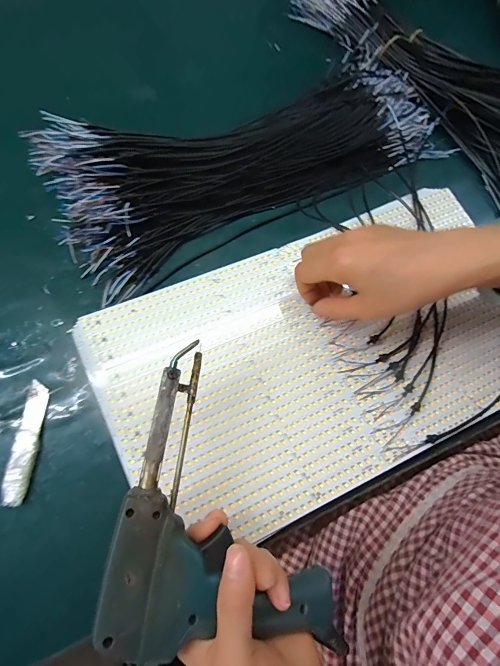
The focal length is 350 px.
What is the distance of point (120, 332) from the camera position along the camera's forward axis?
1.045ft

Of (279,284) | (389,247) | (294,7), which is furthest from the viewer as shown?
(294,7)

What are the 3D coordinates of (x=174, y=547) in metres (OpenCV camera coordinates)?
(-0.047, 0.133, 0.216)

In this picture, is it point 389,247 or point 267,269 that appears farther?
point 267,269

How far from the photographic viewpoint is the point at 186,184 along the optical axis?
1.219 ft

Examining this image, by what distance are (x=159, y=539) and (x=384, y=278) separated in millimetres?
234

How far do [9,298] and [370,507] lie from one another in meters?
0.443

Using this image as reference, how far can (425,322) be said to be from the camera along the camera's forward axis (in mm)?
354

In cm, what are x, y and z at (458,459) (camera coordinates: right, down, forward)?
(24.0, 14.5, 40.0)

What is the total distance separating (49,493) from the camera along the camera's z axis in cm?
30.9

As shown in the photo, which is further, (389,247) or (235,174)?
(235,174)

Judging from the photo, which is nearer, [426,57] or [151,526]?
[151,526]

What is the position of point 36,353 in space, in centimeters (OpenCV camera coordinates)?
(-20.9, 2.0, 34.1)

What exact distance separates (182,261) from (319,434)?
22.9 centimetres

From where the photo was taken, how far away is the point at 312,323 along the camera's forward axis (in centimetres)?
34.1

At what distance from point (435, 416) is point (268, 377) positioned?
161 mm

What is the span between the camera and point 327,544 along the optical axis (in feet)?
1.253

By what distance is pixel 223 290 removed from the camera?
343mm

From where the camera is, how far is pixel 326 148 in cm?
40.6

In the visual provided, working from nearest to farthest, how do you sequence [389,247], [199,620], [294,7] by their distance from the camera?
[199,620]
[389,247]
[294,7]

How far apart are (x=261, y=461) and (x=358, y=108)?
41.8 centimetres

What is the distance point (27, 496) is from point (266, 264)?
12.02 inches

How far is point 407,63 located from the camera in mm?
466
